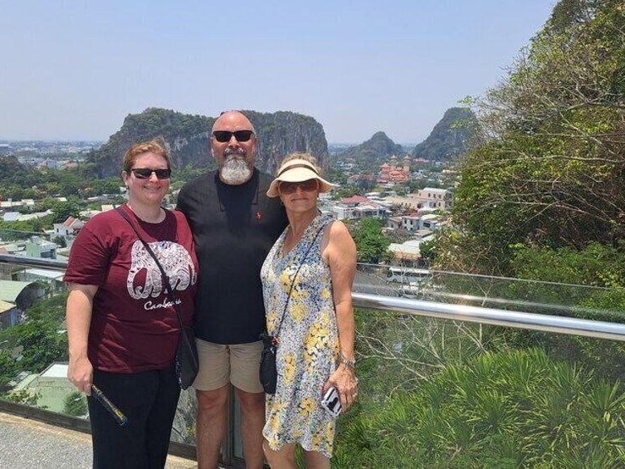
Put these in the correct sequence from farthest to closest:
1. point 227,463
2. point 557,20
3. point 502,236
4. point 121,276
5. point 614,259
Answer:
point 557,20, point 502,236, point 614,259, point 227,463, point 121,276

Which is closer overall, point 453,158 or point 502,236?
point 502,236

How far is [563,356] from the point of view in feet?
5.48

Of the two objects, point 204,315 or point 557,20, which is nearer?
point 204,315

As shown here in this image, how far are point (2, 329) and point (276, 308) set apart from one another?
193 cm

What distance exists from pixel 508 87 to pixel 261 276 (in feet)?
52.8

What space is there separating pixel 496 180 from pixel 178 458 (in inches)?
576

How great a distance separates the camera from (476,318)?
68.7 inches

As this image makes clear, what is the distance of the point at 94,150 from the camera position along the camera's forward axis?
58961 mm

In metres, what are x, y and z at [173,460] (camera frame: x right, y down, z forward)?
(-0.65, 1.06, 2.31)

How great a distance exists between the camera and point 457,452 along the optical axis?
5.97 ft

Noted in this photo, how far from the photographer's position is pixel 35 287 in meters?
2.61

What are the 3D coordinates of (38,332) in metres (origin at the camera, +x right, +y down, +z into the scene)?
(-1.46, 0.52, 2.62)

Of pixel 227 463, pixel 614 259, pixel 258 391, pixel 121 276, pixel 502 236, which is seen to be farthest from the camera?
pixel 502 236

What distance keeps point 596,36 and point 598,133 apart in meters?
3.37

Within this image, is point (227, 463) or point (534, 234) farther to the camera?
point (534, 234)

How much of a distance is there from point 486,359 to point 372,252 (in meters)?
27.7

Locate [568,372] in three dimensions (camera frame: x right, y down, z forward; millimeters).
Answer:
(847, 457, 1667)

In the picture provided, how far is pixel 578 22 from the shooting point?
58.8ft

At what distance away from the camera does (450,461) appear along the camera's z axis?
1.83 meters

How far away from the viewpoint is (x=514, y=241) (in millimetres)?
15707

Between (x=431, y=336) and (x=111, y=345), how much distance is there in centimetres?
113

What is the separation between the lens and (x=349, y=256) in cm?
162
